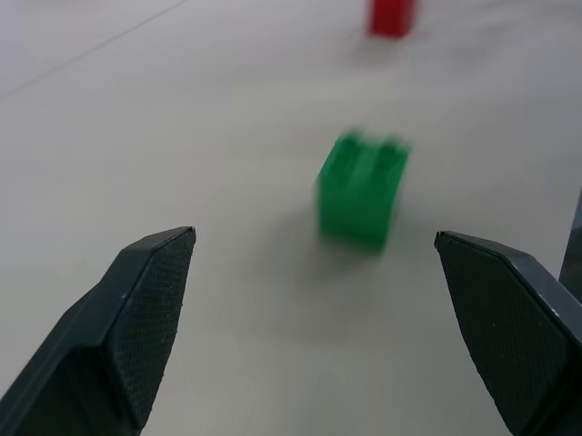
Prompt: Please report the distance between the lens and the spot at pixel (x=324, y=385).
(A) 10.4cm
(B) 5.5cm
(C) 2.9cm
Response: (A)

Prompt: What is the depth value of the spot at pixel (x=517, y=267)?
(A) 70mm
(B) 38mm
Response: (A)

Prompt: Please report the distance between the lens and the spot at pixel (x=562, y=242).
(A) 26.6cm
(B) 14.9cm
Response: (B)

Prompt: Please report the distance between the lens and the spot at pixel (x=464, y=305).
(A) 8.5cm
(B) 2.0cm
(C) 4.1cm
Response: (A)

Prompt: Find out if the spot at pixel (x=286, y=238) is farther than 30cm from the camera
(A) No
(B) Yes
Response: (A)

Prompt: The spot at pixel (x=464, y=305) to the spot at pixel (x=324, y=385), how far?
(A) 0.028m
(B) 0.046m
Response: (B)

